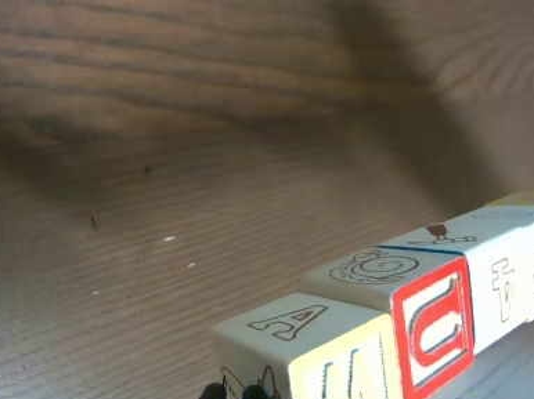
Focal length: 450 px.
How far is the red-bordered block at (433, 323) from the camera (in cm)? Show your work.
True size ≈ 2.8 cm
Endpoints: (427, 272), (442, 384)
Apparent size = √((442 - 427)² + (384 - 272)²) = 113 px
Depth = focal length · true size / apparent size = 450 · 2.8 / 113 = 11.2 cm
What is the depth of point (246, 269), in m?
0.257
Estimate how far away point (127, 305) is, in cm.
21.3
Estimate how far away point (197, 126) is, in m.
0.245
